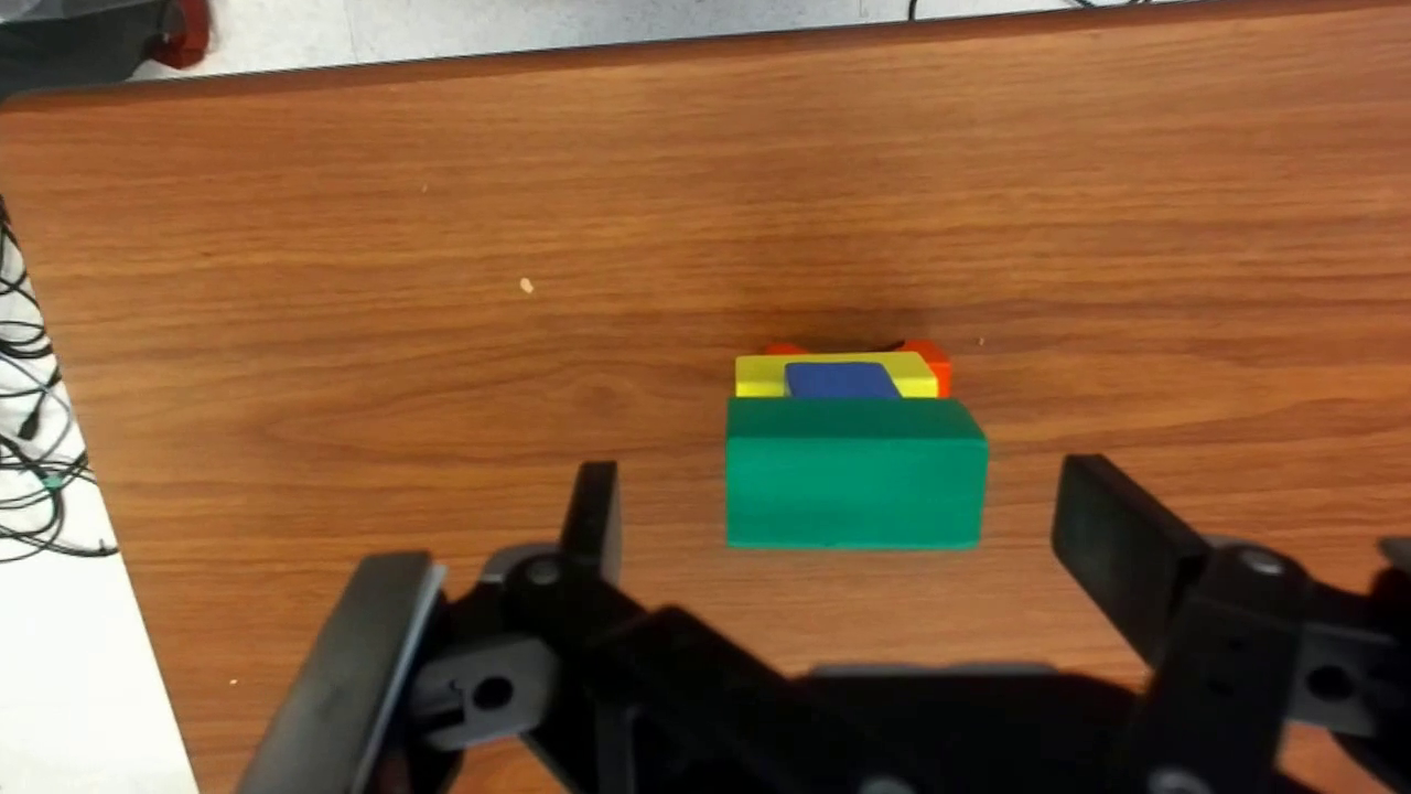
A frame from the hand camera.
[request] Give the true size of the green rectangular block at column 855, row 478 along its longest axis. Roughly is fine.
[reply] around 59mm
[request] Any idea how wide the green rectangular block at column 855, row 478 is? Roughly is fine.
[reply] 37mm
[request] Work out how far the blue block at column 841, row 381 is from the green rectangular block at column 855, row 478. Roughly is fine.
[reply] Straight line: 48mm.
